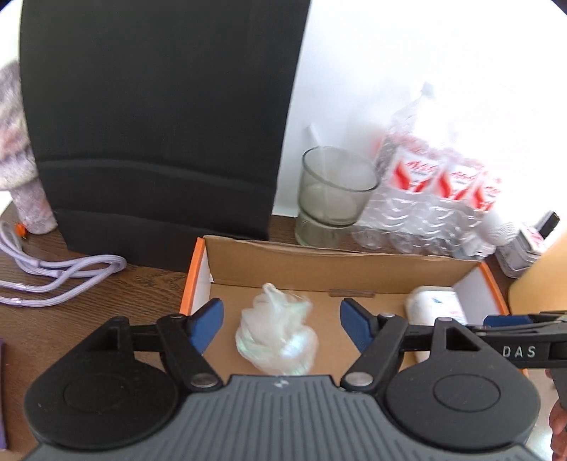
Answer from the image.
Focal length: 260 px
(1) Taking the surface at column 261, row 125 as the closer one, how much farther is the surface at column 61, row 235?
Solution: 105 mm
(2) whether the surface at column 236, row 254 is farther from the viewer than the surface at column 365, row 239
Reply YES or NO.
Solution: NO
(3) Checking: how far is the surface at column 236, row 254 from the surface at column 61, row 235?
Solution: 260 mm
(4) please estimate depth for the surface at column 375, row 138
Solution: 281 mm
